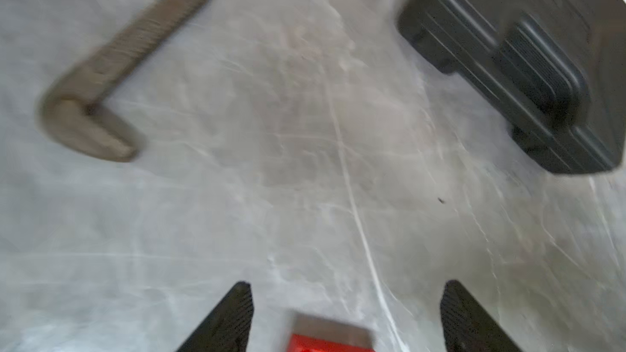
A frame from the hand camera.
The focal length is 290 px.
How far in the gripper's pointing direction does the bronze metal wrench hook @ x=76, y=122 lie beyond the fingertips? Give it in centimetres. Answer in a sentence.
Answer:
For the fingertips to be even with the bronze metal wrench hook @ x=76, y=122, the arm must advance 7.6 centimetres.
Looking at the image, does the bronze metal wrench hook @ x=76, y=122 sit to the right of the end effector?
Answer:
no
